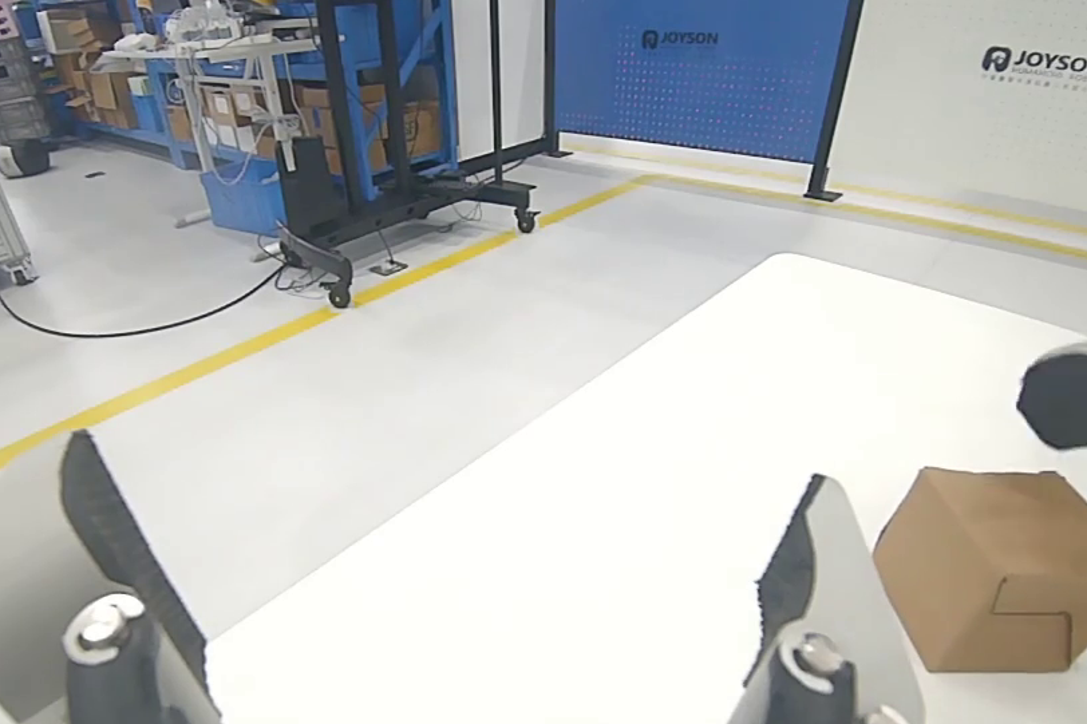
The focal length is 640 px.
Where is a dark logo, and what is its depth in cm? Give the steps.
Location: (652, 39)
Edges: (641, 39), (718, 39)
Span in pixels = 718 - 641 = 77 px
Physical span ≈ 36.4 cm
Depth = focal length × physical span / span in pixels = 640 × 36.4 / 77 = 302.5 cm
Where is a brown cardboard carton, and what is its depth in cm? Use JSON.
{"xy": [997, 569], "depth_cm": 29.3}
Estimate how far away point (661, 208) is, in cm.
285.9
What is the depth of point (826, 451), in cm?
49.1
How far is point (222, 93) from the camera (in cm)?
290.5
